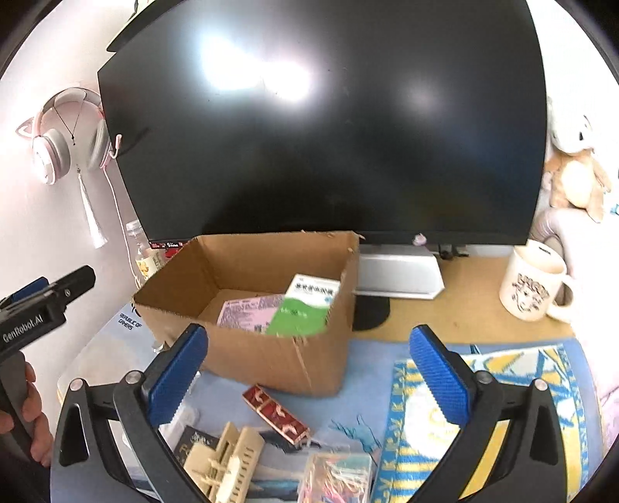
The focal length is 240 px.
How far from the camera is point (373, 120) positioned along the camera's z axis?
0.199 meters

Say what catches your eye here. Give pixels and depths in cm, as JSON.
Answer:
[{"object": "cardboard box", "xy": [271, 360], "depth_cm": 17.2}, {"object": "green-and-white carton", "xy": [306, 310], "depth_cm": 19.6}, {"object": "red box", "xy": [277, 414], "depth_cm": 17.7}, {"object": "pink barcoded pack", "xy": [248, 310], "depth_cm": 26.9}]

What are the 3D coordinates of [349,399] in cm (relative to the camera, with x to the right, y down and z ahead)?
(4.0, 14.0, 20.3)

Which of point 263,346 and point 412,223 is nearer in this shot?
point 263,346

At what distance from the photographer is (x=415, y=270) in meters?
0.289

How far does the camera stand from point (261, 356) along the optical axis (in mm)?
173

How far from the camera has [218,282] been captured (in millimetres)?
372

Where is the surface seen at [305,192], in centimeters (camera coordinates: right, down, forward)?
(-0.3, -7.3, 26.3)

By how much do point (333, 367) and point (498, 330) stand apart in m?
0.234

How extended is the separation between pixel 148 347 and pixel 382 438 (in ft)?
1.094

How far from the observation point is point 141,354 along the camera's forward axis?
0.270 metres

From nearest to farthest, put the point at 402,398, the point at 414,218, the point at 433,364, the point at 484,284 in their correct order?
the point at 433,364 < the point at 402,398 < the point at 414,218 < the point at 484,284

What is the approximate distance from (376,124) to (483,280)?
0.999 ft

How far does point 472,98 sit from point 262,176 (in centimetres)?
24.9

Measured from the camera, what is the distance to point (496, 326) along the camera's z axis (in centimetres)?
23.4

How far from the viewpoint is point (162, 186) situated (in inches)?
11.66

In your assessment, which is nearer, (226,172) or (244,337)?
(244,337)

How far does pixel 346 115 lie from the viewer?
0.661 ft
